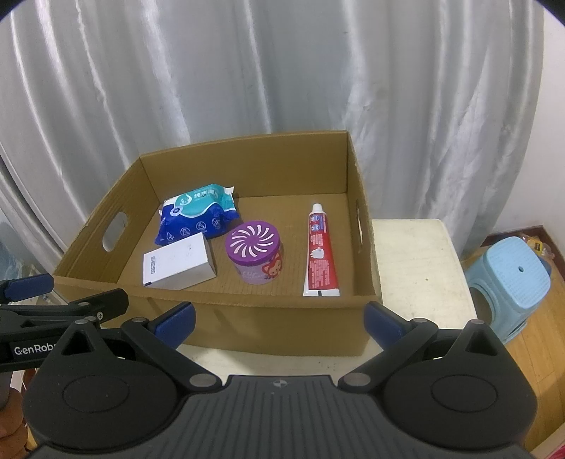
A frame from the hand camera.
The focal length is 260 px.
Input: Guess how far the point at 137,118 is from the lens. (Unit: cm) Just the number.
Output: 47.9
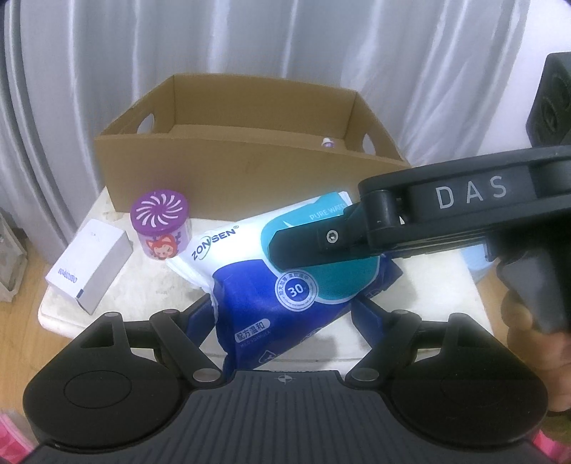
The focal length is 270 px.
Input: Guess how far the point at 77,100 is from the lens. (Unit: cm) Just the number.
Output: 38.5
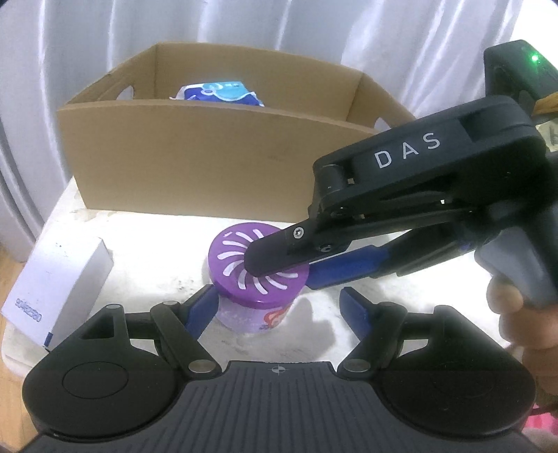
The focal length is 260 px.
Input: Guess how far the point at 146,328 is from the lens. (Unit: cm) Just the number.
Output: 8.6
